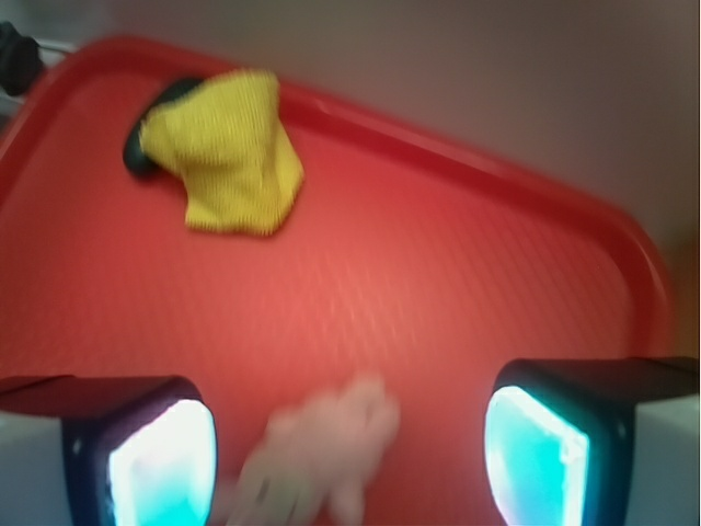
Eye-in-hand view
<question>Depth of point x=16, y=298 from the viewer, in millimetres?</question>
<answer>Approximately 188 millimetres.</answer>
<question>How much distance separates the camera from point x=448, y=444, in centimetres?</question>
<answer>Around 17.7 centimetres.</answer>
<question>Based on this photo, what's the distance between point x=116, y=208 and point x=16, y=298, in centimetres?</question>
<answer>Somewhere around 7.5 centimetres.</answer>
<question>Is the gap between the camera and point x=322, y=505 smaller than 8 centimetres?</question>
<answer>no</answer>
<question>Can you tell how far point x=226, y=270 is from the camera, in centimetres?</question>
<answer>19.5 centimetres, roughly.</answer>
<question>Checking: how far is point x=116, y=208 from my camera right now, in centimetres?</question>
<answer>Maybe 20.2 centimetres.</answer>
